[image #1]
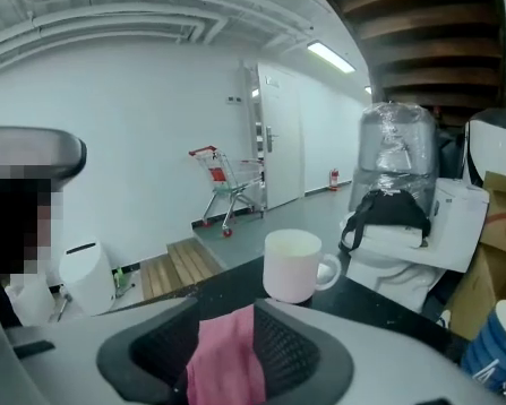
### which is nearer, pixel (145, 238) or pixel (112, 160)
Pixel (112, 160) is closest.

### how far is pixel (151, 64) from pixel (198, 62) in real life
They're about 0.53 m apart.

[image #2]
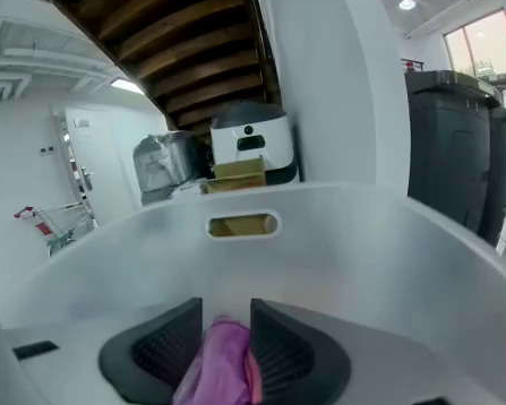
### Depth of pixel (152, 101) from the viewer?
Around 1.55 m.

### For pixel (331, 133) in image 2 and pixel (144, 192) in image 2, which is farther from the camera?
Pixel (144, 192) in image 2 is further away.

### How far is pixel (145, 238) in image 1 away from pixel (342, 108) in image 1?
They're about 4.31 m apart.

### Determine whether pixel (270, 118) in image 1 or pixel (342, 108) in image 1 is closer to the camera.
Looks like pixel (270, 118) in image 1.

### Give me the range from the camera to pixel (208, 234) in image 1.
1.77 m, roughly.

